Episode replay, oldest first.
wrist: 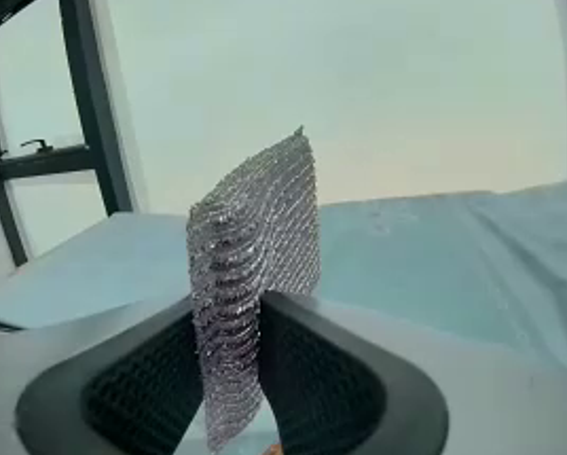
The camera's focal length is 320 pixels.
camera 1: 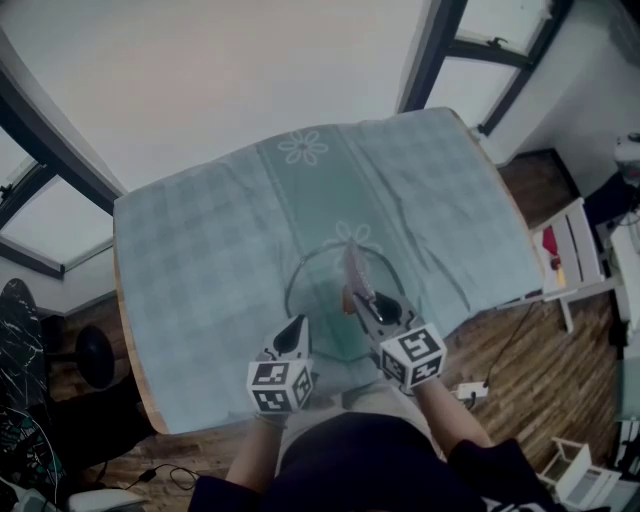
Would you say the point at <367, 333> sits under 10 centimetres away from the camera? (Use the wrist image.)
Yes.
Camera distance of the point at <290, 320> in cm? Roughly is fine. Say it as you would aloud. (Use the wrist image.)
Nine centimetres.
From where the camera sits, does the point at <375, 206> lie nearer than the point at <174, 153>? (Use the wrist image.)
Yes.
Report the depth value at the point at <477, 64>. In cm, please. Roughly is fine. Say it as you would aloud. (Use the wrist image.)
Seventy-six centimetres.
